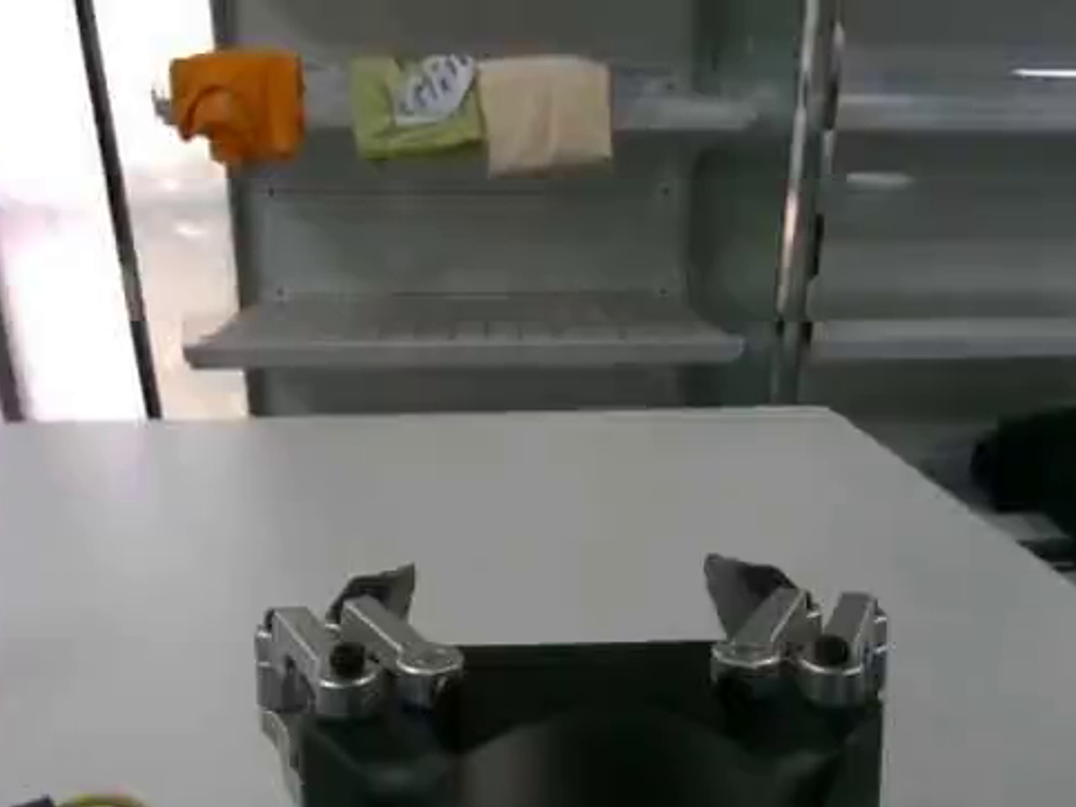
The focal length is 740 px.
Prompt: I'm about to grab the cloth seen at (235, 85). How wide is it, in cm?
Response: 18.8 cm.

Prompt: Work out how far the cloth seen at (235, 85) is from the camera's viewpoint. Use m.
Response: 1.045 m.

